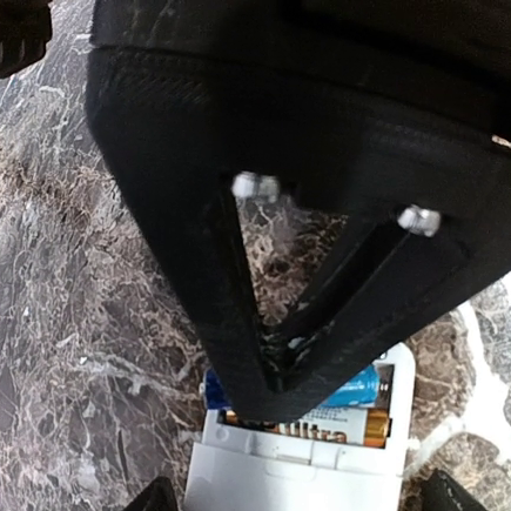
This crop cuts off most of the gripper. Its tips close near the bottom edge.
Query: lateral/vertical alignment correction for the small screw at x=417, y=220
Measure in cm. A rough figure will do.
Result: 1 centimetre to the right, 7 centimetres up.
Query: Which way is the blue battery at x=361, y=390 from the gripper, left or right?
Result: Right.
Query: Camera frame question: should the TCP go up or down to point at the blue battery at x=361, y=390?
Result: Up.
